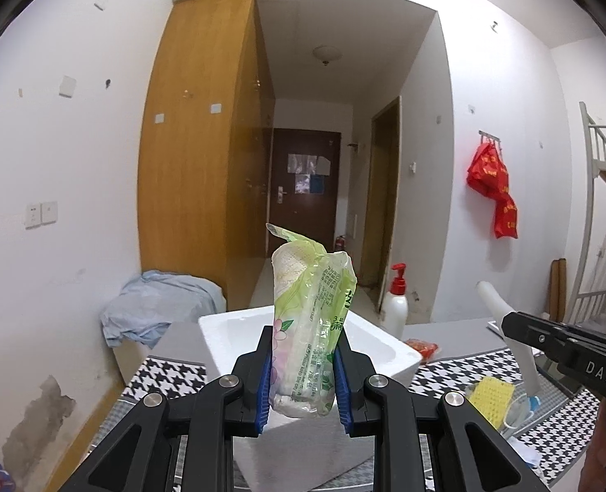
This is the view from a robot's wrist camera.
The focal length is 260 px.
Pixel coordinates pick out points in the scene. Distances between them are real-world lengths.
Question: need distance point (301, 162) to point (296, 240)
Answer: 386 cm

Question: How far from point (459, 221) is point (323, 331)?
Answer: 154 cm

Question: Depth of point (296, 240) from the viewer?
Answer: 12 cm

